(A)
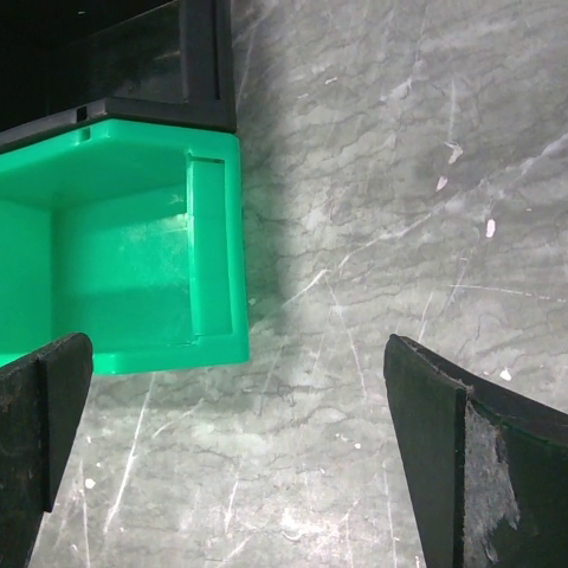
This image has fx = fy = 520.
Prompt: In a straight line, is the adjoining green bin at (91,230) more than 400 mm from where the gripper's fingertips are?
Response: Nope

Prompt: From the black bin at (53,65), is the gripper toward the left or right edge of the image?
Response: Right

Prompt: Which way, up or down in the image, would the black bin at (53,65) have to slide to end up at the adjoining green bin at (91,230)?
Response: Down

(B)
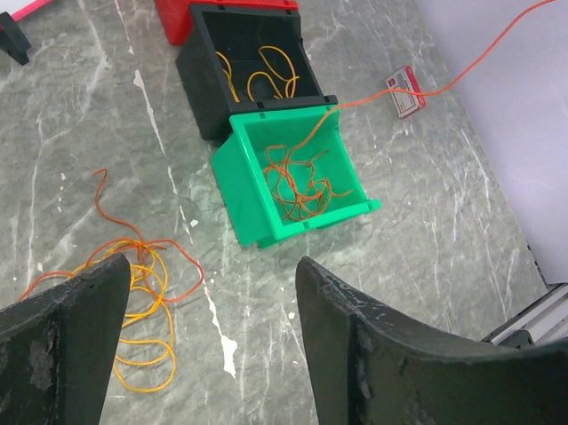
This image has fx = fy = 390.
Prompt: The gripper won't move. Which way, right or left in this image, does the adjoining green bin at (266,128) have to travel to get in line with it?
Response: Left

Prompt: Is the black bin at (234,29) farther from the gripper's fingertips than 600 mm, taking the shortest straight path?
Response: Nope

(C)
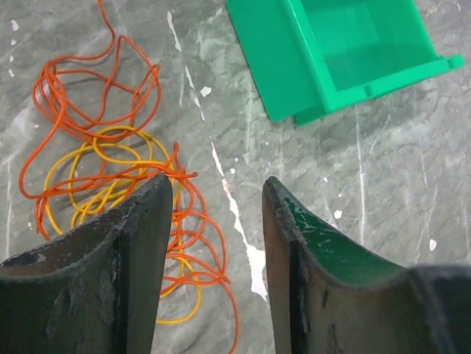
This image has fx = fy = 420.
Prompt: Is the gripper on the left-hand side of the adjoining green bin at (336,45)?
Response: Yep

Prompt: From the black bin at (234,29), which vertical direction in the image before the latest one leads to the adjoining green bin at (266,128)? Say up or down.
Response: Down

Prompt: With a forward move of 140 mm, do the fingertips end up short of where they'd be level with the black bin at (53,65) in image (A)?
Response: Yep

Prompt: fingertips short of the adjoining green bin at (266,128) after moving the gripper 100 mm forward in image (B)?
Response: Yep

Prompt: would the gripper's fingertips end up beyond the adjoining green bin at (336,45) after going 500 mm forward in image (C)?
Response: Yep

